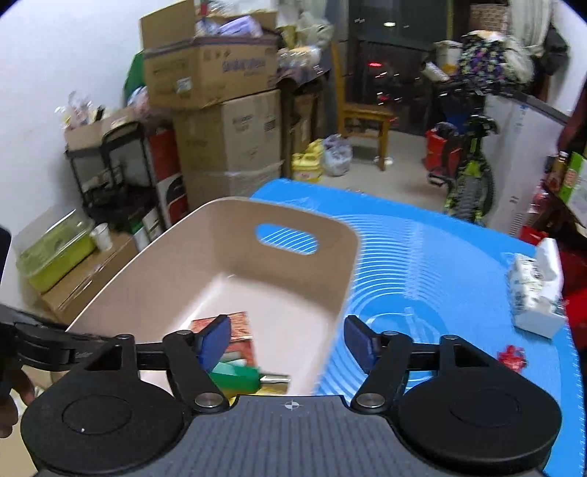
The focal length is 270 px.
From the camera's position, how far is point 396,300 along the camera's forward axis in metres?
0.375

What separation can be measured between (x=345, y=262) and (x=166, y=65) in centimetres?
84.1

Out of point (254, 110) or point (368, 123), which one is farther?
point (368, 123)

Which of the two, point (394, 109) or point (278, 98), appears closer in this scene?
point (278, 98)

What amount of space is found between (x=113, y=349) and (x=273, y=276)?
0.309 meters

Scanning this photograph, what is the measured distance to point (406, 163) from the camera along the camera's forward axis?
2.070 meters

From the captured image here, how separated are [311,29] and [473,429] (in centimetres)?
194.7

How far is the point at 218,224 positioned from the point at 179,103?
0.643 metres

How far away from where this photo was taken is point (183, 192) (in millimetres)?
1104

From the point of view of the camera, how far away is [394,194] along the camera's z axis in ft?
5.256

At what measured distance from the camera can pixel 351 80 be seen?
7.841ft

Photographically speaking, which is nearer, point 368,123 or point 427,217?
point 427,217

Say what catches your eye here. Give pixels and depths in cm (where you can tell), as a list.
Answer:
- blue mat [440, 264]: 43.2 cm
- white carton [536, 290]
- wooden chair [363, 117]
- beige bin [345, 264]
- blurred green cylinder [235, 378]
- red patterned box [239, 327]: 26.6 cm

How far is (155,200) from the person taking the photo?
39.01 inches

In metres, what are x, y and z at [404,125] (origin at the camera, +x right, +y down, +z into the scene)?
(1.288, -1.555, 2.754)

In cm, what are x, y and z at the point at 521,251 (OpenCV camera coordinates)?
(51.0, -1.4, 45.9)

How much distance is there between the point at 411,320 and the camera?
34.6 cm

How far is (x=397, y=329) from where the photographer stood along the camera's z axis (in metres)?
0.336
